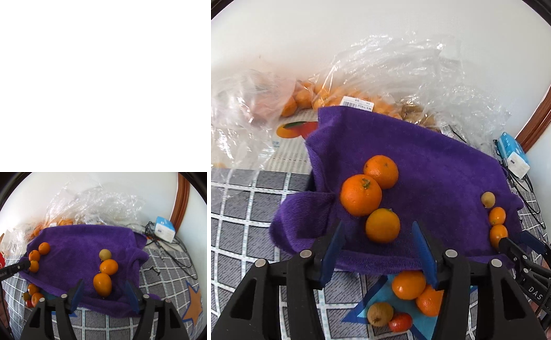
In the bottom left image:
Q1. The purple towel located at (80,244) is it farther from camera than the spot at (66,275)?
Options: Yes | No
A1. Yes

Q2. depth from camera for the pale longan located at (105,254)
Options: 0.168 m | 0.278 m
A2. 0.168 m

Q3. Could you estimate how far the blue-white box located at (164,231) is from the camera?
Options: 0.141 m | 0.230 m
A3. 0.230 m

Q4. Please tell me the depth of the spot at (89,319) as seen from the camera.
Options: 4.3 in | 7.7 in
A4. 4.3 in

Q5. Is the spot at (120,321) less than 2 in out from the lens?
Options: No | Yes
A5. No

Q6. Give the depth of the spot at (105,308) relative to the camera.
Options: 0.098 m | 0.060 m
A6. 0.098 m

